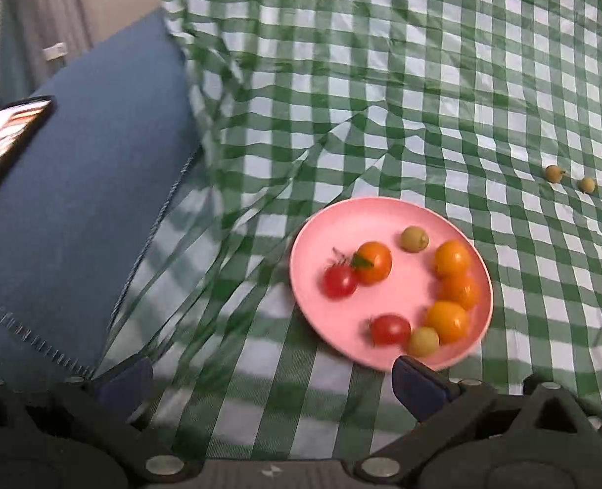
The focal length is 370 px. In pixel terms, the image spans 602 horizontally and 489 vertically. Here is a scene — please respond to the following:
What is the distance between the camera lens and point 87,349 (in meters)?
0.22

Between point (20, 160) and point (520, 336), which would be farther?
point (520, 336)

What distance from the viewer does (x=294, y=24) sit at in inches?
20.01

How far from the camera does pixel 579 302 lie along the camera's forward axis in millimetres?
339

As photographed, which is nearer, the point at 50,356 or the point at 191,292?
the point at 50,356

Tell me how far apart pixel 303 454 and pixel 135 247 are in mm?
223

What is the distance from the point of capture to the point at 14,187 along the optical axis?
0.647ft

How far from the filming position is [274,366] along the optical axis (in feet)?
0.94

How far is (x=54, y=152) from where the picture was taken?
0.23 m

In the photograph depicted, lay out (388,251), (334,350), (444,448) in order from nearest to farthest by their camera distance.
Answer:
(444,448), (334,350), (388,251)

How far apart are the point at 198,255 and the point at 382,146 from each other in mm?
299

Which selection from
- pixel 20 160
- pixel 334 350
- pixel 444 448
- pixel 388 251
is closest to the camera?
pixel 444 448

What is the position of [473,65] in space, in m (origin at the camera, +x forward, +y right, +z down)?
(0.511, 0.290, -0.300)

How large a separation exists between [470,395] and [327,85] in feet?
1.75

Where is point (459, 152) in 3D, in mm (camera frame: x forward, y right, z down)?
(498, 235, -139)

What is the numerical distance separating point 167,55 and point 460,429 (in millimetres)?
439

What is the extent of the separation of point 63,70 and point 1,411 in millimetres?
409

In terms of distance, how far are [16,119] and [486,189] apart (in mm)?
537

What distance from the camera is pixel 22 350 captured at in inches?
6.46

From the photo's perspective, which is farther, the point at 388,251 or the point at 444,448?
the point at 388,251

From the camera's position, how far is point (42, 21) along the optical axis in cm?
50.0

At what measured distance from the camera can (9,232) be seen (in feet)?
0.60

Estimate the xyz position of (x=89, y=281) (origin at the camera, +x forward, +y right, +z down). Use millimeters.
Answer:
(232, -152, 25)
